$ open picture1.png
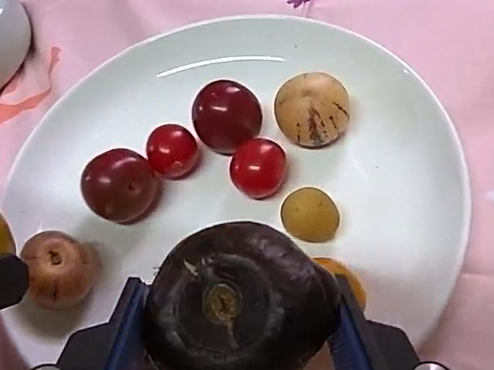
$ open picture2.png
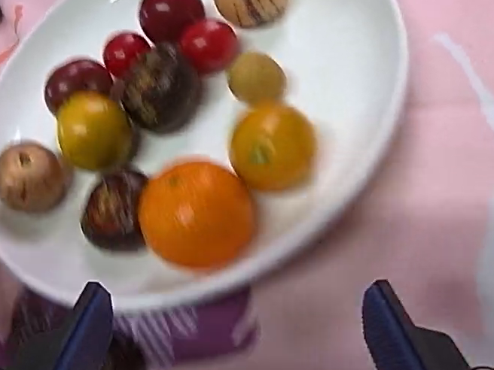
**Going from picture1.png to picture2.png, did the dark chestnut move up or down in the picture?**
up

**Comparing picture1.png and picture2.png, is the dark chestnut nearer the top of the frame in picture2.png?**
yes

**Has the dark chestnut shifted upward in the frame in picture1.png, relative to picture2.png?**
no

